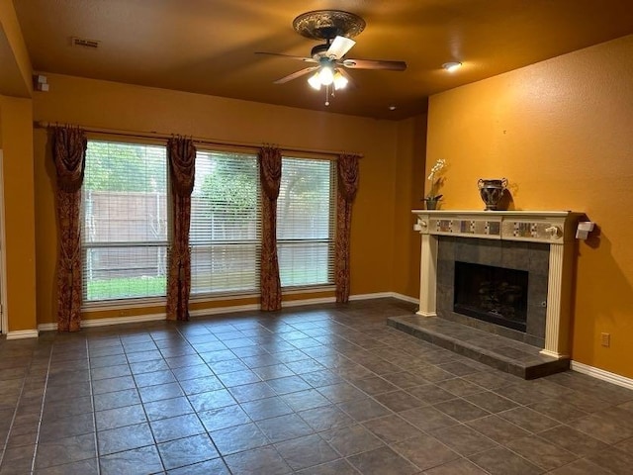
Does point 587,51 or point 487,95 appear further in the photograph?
point 487,95

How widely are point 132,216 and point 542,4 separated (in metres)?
4.63

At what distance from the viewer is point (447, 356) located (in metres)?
4.24

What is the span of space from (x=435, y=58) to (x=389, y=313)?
3.33 meters

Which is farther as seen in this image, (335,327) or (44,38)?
(335,327)

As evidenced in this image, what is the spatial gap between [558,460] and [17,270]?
5.03 meters

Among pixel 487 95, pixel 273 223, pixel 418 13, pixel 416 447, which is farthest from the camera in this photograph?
pixel 273 223

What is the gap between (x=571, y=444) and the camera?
268cm

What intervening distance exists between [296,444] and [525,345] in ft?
8.74

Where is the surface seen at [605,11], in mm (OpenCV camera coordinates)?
(2038, -1592, 3102)

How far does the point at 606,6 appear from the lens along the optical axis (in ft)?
9.92

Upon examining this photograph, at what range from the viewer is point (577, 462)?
2.49m

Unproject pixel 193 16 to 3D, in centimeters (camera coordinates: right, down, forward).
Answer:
(-93, -167, 332)

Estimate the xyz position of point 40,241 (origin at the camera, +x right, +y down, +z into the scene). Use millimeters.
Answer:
(-3091, 50, 4922)

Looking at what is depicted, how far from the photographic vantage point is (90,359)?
4.04 meters

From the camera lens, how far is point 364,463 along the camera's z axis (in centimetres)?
244

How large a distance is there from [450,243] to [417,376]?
1909mm

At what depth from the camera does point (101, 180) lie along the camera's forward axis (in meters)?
5.15

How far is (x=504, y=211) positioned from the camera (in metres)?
4.38

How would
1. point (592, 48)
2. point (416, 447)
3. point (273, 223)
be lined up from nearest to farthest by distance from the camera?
point (416, 447) → point (592, 48) → point (273, 223)

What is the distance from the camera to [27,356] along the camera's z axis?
13.4ft

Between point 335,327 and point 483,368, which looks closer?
point 483,368

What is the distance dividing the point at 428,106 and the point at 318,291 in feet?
9.93
